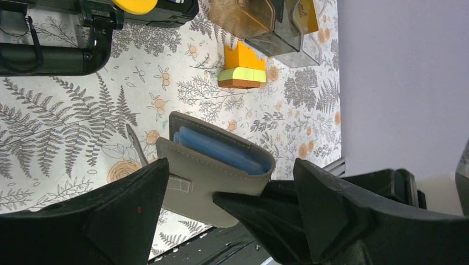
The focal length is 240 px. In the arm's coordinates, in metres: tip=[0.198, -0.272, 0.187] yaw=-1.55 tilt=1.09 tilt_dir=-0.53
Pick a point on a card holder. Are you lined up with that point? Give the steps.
Card holder: at (202, 176)
Where the gripper would land if lowered vertically: (219, 163)
Offset right in the picture ≈ -0.001 m
Offset up in the picture ≈ -0.011 m
Picture right, in the arm's axes = (cos(yaw), sin(yaw)) = (cos(-1.55), sin(-1.55)) = (0.021, -1.000)
Picture up, in the arm's axes = (-sin(yaw), cos(yaw)) = (1.000, 0.021)
Move = offset right × picture right + offset up × picture up = -0.001 × (0.021, -1.000) + (-0.011) × (1.000, 0.021) = (-0.011, 0.001) m
New position = tip + move = (0.198, -0.272) + (-0.011, 0.001) = (0.187, -0.271) m
Length of the move = √((-0.011)² + 0.001²) = 0.011 m
Lined up (within 0.02 m)? 0.011 < 0.02, so yes
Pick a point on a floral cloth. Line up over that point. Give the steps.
Floral cloth: at (67, 151)
Where the gripper would land if lowered vertically: (219, 163)
Offset right in the picture ≈ -0.054 m
Offset up in the picture ≈ -0.001 m
Picture right, in the arm's axes = (cos(yaw), sin(yaw)) = (cos(-1.55), sin(-1.55)) = (0.021, -1.000)
Picture up, in the arm's axes = (-sin(yaw), cos(yaw)) = (1.000, 0.021)
Move = offset right × picture right + offset up × picture up = -0.054 × (0.021, -1.000) + (-0.001) × (1.000, 0.021) = (-0.002, 0.054) m
New position = tip + move = (0.198, -0.272) + (-0.002, 0.054) = (0.196, -0.218) m
Length of the move = √((-0.002)² + 0.054²) = 0.054 m
Lined up before the move (within 0.02 m)? 0.054 ≥ 0.02, so no
